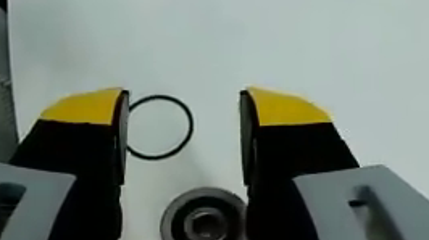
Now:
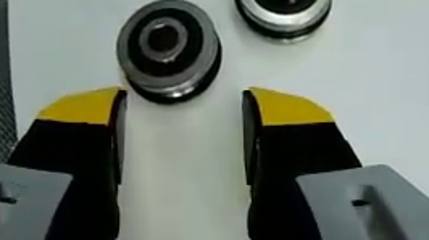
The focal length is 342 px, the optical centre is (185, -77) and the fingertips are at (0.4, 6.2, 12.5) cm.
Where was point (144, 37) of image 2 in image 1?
[188, 225]
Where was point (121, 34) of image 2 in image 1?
[163, 221]
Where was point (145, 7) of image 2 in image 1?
[181, 196]
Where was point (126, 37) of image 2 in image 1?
[169, 224]
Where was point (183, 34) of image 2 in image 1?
[222, 220]
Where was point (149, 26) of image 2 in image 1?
[190, 215]
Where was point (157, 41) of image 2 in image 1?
[200, 228]
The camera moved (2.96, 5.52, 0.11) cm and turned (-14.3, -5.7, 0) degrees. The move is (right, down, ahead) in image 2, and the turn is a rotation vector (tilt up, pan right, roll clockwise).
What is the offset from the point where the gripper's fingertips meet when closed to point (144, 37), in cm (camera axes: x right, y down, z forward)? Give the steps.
Match in image 1: (188, 225)
Lens distortion: large, but it has little effect on this depth
Without the rotation = (188, 225) rotated by (14.3, 5.7, 0) degrees = (219, 99)
Shift in x = 219 - 144 = 75 px
Pixels from centre = 219 - 185 = 34 px
Depth = (focal length * move right - pixels from centre * move ahead) / shift = (342 * 2.96 - 34 * 0.11) / 75 = (1012.32 - 3.74) / 75 = 1008.58 / 75 = 13.4 cm
Right of the camera ~ -1.7 cm
Down from the camera ~ 4.7 cm
From the fingertips = (right, down, depth) - fingertips = (-1.7, 4.7, 13.4) - (0.4, 6.2, 12.5) = (-2.1, -1.5, 0.9) cm
Between the fingers? maybe
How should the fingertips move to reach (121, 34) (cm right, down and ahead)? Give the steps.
Match in image 1: (163, 221)
Lens distortion: large, but it has little effect on this depth
Without the rotation = (163, 221) rotated by (14.3, 5.7, 0) degrees = (198, 95)
Shift in x = 198 - 121 = 77 px
Pixels from centre = 198 - 185 = 13 px
Depth = (focal length * move right - pixels from centre * move ahead) / shift = (342 * 2.96 - 13 * 0.11) / 77 = (1012.32 - 1.43) / 77 = 1010.89 / 77 = 13.1 cm
Right of the camera ~ -2.5 cm
Down from the camera ~ 4.5 cm
From the fingertips = (right, down, depth) - fingertips = (-2.5, 4.5, 13.1) - (0.4, 6.2, 12.5) = (-2.9, -1.7, 0.6) cm
Between the fingers? maybe
